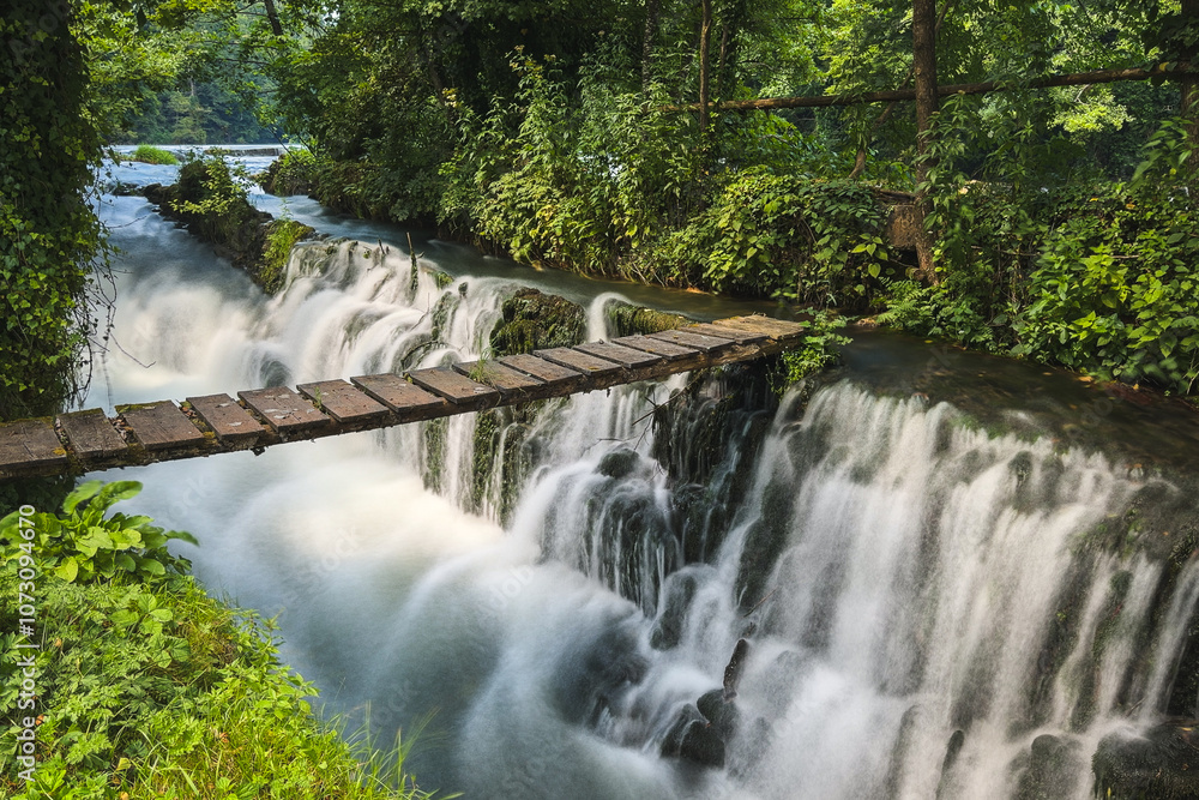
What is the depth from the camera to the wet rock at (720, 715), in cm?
530.1
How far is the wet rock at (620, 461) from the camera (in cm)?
702.0
